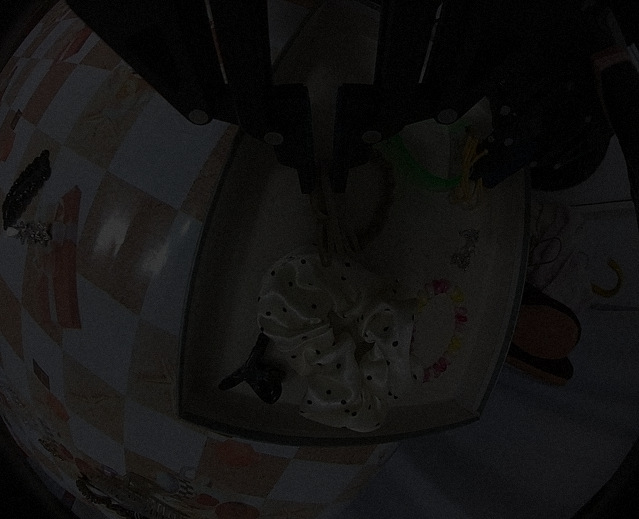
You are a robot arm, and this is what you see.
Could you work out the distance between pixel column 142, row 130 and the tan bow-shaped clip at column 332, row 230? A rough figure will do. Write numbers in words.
Thirteen centimetres

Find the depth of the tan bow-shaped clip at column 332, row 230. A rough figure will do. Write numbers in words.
Twelve centimetres

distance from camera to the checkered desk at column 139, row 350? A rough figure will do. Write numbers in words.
Eleven centimetres

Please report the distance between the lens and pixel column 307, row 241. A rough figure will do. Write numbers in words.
Thirteen centimetres

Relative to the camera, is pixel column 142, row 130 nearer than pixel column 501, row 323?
Yes

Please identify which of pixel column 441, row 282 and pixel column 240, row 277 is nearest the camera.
Pixel column 240, row 277

